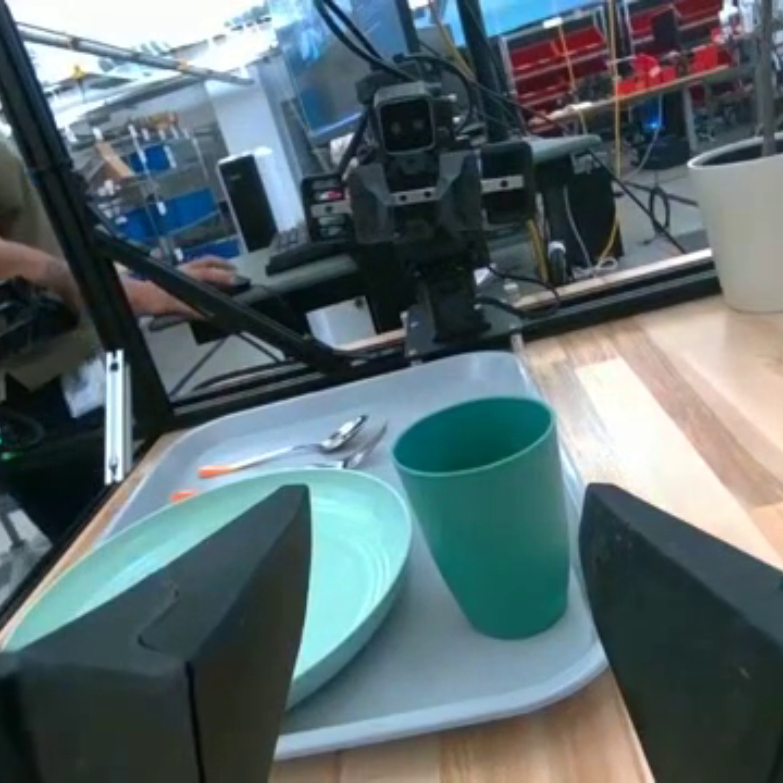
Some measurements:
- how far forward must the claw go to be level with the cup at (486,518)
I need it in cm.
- Approximately 17.3 cm.
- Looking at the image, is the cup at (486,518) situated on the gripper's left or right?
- Right.
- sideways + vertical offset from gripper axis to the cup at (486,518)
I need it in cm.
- 3.6 cm right and 10.3 cm down.
